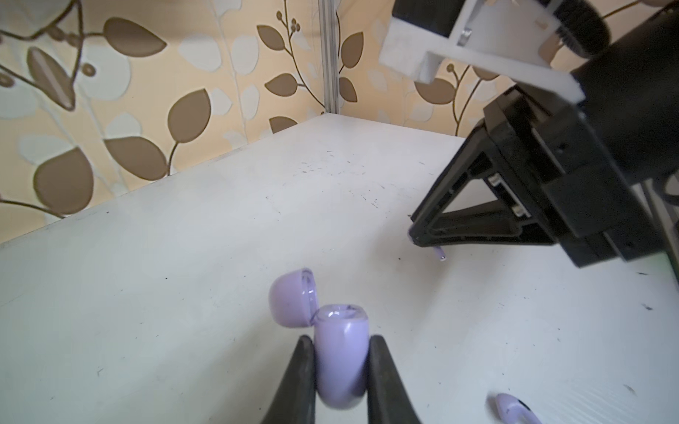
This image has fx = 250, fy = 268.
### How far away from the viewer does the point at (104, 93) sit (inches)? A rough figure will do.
16 in.

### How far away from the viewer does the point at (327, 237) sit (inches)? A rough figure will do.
13 in.

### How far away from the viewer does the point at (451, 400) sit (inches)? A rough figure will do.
7 in.

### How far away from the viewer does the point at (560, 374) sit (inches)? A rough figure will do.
7 in.

